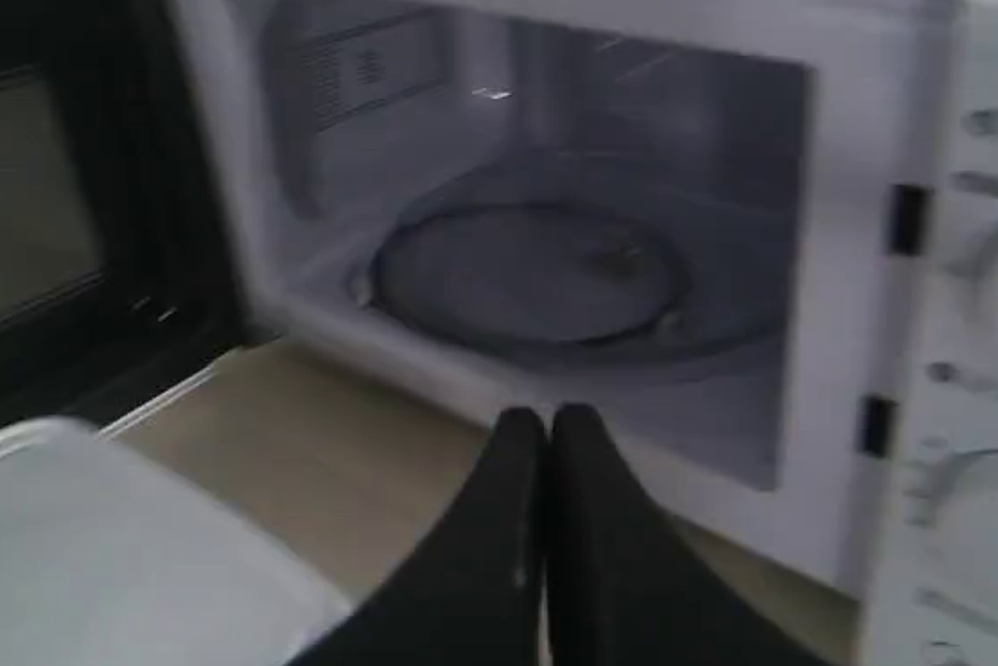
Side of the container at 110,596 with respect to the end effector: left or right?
Left.

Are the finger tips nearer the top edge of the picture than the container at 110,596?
Yes.

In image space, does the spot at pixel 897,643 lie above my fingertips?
No.

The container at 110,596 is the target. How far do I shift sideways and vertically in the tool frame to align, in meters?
0.14 meters left, then 0.14 meters down.

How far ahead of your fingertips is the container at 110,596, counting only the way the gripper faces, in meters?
0.13 meters.

